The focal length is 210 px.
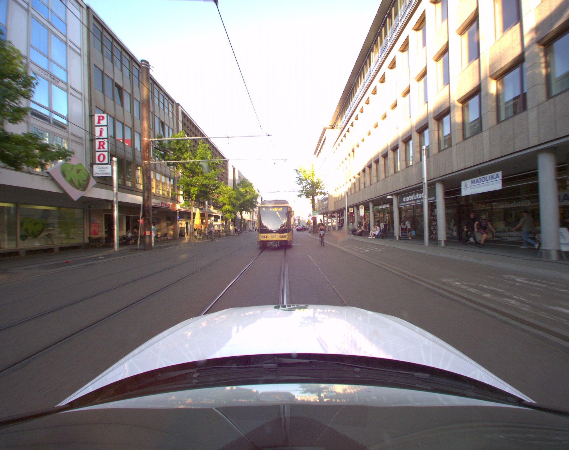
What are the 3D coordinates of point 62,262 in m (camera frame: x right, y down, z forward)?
(-10.57, 1.76, 9.97)

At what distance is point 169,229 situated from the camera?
86.7 ft

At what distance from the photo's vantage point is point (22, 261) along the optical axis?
1022cm

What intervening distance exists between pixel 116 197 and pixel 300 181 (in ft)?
86.0

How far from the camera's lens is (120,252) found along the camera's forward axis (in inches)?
525

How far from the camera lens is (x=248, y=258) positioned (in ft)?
34.6

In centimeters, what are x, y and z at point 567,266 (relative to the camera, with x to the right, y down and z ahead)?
(797, 121, 608)

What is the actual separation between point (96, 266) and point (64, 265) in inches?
62.4

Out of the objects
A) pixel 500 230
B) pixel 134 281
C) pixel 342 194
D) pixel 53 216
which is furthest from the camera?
pixel 342 194

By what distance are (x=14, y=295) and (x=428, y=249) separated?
47.7ft

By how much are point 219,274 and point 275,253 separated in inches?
208

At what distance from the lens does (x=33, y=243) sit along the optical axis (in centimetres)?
1260

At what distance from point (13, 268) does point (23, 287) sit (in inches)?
180

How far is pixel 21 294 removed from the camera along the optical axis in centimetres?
528

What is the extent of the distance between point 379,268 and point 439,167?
8.34 meters

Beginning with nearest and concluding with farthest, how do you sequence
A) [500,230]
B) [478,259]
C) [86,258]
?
1. [478,259]
2. [86,258]
3. [500,230]

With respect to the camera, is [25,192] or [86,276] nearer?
[86,276]

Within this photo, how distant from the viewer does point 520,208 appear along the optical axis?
12833 millimetres

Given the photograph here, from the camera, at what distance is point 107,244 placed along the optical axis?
1726 centimetres

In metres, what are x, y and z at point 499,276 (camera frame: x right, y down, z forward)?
(5.78, 1.43, 5.83)

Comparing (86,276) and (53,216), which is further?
(53,216)

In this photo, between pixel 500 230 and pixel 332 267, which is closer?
pixel 332 267

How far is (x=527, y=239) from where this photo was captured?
1021 cm
